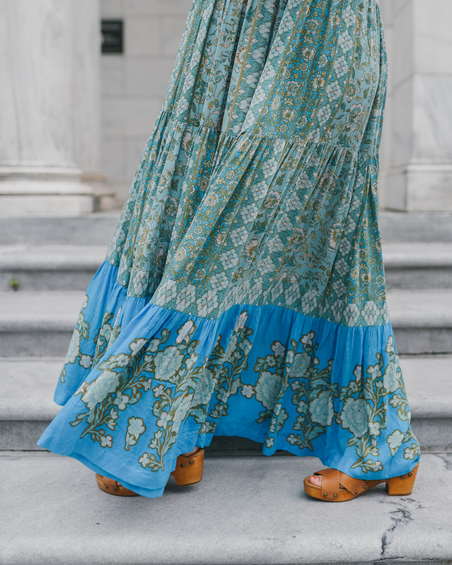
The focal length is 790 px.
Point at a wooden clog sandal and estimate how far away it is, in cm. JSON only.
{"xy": [355, 486], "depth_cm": 171.4}
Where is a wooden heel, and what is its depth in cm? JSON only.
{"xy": [402, 484], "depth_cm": 172.9}
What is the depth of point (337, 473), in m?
1.717
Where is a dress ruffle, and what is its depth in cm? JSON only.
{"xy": [234, 392], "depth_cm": 179.4}
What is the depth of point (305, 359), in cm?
177.3
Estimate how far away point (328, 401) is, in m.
1.760
